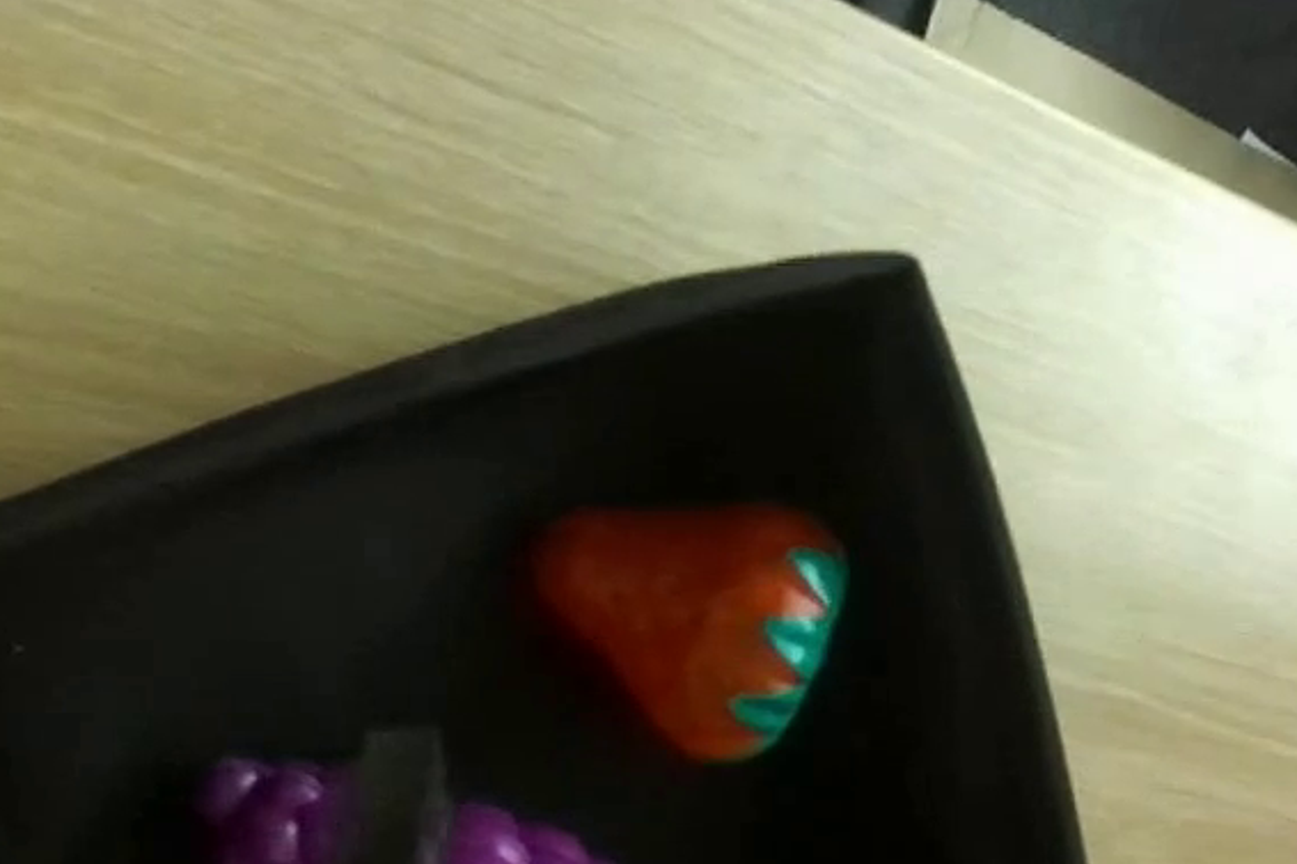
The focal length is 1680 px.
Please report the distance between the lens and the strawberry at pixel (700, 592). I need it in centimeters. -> 26.8
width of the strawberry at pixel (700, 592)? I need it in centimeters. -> 4.4
